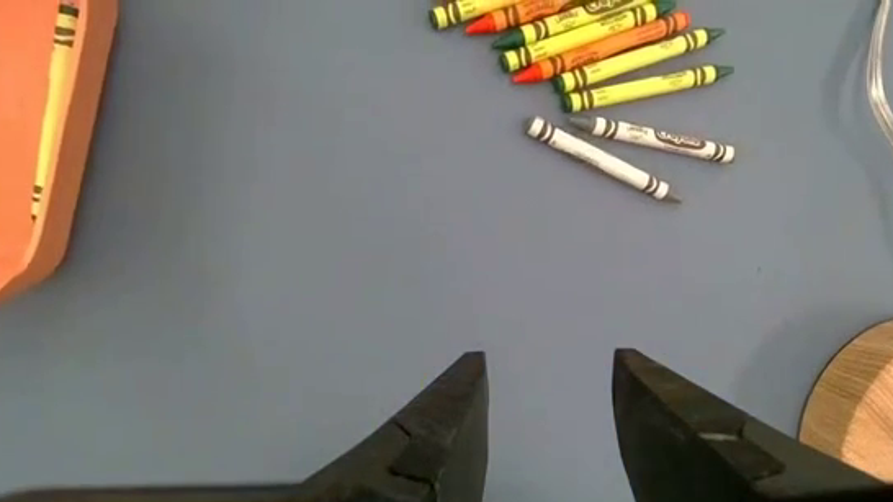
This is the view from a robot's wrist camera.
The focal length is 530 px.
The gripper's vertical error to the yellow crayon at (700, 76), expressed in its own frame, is 2.5 in up.
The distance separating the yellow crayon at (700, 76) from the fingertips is 8.6 in.
